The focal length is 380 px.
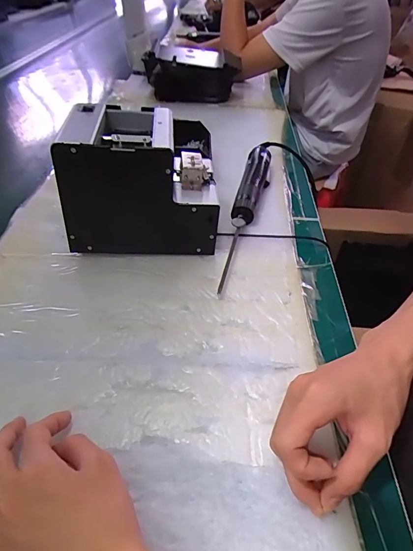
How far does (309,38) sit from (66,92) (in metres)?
0.939

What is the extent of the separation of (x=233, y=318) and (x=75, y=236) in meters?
0.212

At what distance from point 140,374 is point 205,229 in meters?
0.194

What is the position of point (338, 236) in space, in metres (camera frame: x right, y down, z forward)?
(0.400, -0.117, 1.154)

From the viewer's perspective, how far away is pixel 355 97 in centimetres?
109.2

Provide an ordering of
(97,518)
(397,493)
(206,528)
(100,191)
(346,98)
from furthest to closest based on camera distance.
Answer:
(346,98)
(100,191)
(397,493)
(206,528)
(97,518)

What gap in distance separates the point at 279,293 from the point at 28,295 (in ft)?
0.929

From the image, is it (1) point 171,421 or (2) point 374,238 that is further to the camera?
(2) point 374,238

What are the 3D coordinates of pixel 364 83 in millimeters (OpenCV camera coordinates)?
(447, -543, 1074)

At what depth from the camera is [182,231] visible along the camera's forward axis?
465mm

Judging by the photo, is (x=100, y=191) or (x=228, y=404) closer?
(x=228, y=404)

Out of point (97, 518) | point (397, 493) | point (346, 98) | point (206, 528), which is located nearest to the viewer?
point (97, 518)

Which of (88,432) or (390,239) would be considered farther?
(390,239)

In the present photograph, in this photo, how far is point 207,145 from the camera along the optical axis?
2.211 feet

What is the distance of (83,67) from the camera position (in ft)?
4.446

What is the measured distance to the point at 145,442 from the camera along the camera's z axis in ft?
1.002

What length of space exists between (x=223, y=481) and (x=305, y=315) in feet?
0.648

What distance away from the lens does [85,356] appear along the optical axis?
363 millimetres

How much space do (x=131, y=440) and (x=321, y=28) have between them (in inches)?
41.08

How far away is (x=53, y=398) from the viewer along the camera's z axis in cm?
33.0

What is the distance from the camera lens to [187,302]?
16.66 inches

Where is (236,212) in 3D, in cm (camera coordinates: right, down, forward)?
(4.2, -8.7, 52.5)

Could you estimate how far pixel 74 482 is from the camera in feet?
0.768
